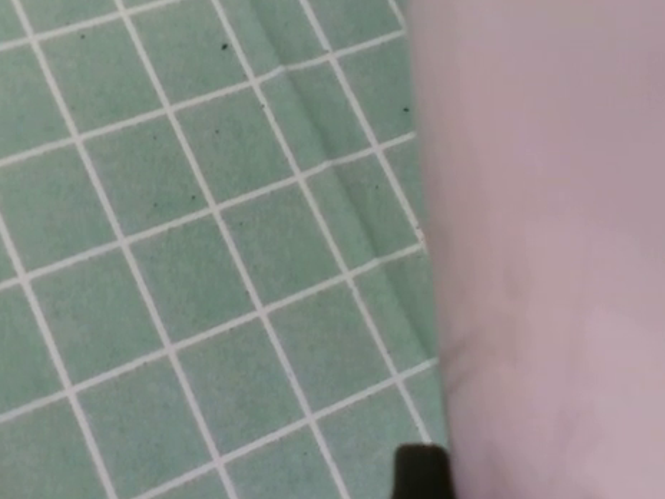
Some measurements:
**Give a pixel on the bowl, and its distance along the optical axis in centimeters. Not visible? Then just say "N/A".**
N/A

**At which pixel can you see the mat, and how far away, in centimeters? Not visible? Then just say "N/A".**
x=141, y=201, 35.0 centimeters

